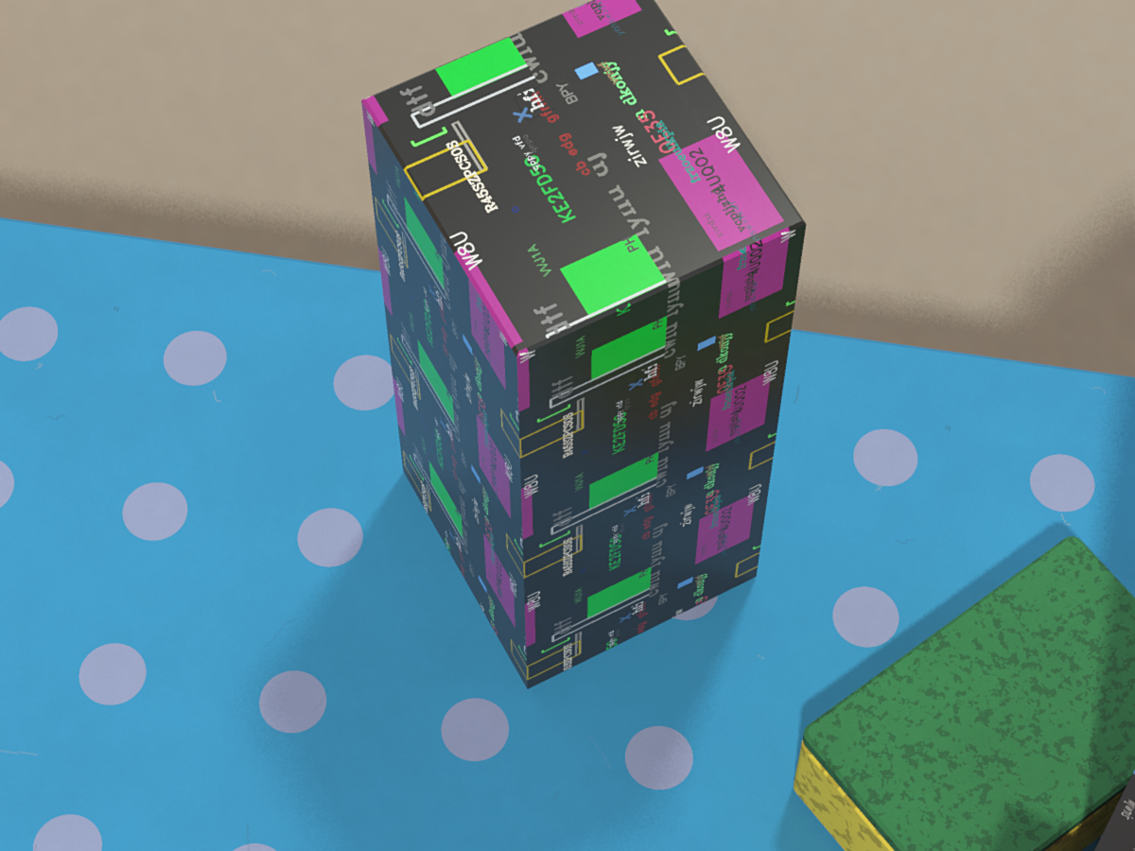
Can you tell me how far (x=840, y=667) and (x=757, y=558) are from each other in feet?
0.121

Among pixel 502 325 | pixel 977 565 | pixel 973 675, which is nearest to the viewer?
pixel 502 325

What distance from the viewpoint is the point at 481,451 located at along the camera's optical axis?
2.188 ft

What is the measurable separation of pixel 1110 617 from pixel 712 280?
0.175 m

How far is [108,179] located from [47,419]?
64.7 centimetres

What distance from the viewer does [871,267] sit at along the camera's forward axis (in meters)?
1.374

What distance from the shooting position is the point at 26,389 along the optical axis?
0.794 m

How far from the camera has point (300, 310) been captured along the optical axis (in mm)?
806

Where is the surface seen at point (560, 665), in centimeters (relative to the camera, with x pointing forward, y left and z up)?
(74.7, 0.2, -6.4)

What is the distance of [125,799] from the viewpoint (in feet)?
2.412

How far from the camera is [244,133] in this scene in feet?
4.463

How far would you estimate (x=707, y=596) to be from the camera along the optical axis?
75.8 cm

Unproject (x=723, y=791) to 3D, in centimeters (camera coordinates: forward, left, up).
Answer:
(73.6, -4.1, -9.7)

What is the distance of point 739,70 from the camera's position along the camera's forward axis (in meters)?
1.248

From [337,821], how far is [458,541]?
8.1 centimetres

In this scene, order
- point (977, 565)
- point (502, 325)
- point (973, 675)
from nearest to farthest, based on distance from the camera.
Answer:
point (502, 325), point (973, 675), point (977, 565)

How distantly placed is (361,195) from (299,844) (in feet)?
2.301

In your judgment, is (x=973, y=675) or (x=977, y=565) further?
(x=977, y=565)

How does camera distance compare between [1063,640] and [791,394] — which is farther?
[791,394]

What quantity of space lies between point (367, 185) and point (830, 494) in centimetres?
64.5

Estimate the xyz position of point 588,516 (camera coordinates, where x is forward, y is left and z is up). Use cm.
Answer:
(67.6, -0.5, -2.2)

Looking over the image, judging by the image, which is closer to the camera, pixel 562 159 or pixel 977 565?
pixel 562 159

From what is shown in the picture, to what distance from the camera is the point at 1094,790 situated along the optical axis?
0.694 m
